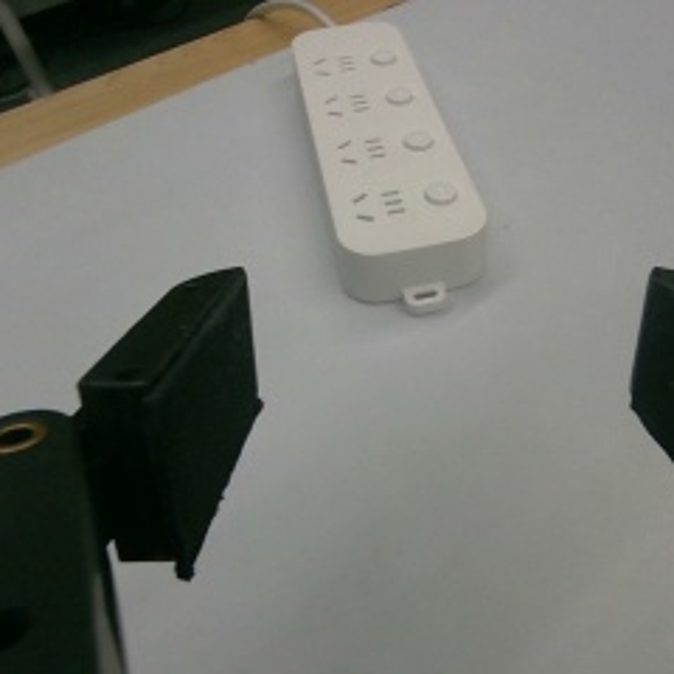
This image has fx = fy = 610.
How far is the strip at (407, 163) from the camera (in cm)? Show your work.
Actual span ≈ 6.7 cm
Edges: (323, 180), (458, 153)
Span in pixels = sqrt((458 - 323)^2 + (180 - 153)^2) = 138 px
Distance = focal length * actual span / span in pixels = 610 * 6.7 / 138 = 29.6 cm
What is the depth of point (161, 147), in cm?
36.3
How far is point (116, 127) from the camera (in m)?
0.377
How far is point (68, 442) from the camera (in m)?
0.069
